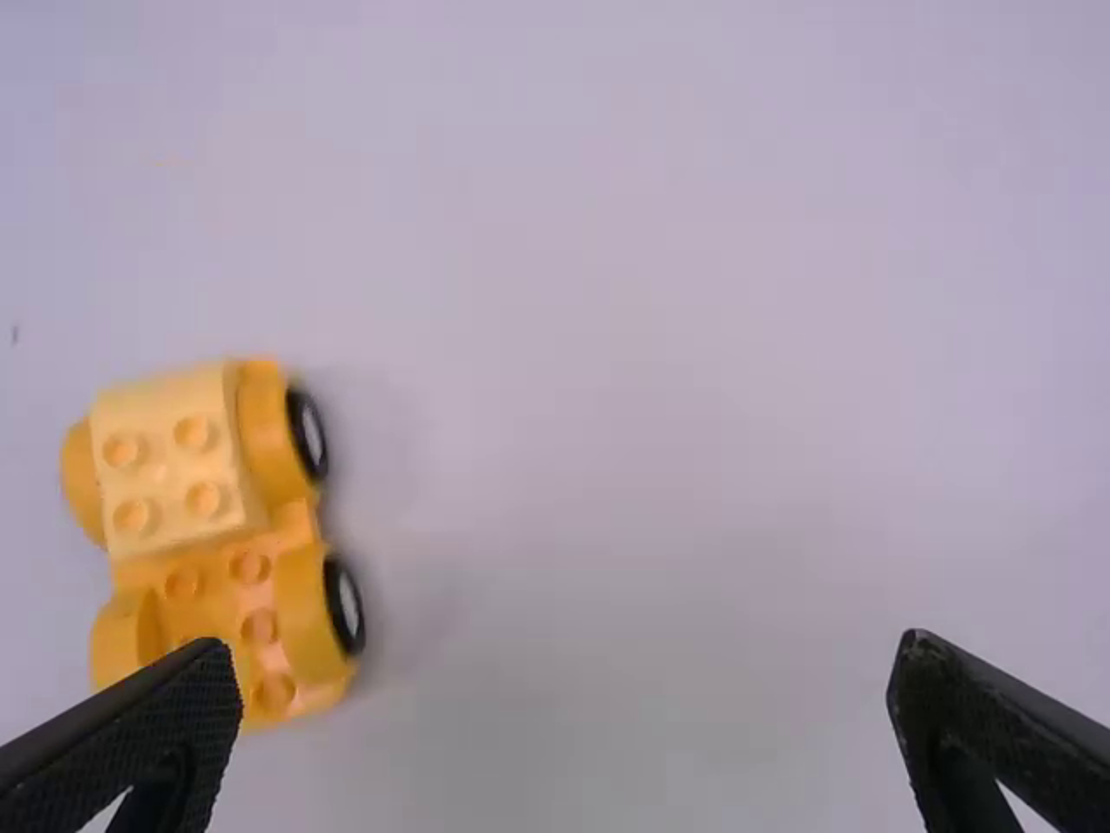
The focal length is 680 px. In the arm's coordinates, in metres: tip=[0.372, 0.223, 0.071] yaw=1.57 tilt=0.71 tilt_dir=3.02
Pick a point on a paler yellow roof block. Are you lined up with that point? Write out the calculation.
Paler yellow roof block: at (174, 460)
Going straight down, the gripper lands at: (528, 635)
Offset right in the picture ≈ -0.086 m
Offset up in the picture ≈ 0.043 m
Picture right, in the arm's axes = (cos(yaw), sin(yaw)) = (cos(1.57), sin(1.57)) = (0.001, 1.000)
Picture up, in the arm's axes = (-sin(yaw), cos(yaw)) = (-1.000, 0.001)
Move = offset right · picture right + offset up · picture up = -0.086 · (0.001, 1.000) + 0.043 · (-1.000, 0.001) = (-0.043, -0.086) m
New position = tip + move = (0.372, 0.223) + (-0.043, -0.086) = (0.329, 0.137) m
Distance to move = √((-0.043)² + (-0.086)²) = 0.096 m
Lined up (within 0.02 m)? 0.096 ≥ 0.02, so no
